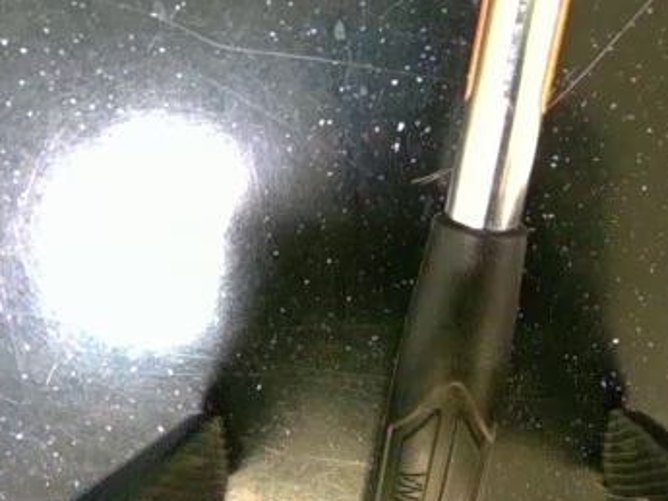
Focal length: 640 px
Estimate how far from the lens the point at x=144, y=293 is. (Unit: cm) 9.7 centimeters
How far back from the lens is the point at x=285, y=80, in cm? 8.7 centimeters
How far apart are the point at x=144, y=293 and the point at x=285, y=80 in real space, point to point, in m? 0.038 meters
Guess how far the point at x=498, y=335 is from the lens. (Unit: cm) 8.5 centimeters
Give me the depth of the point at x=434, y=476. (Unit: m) 0.089 meters
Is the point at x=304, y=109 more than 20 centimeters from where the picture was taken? No
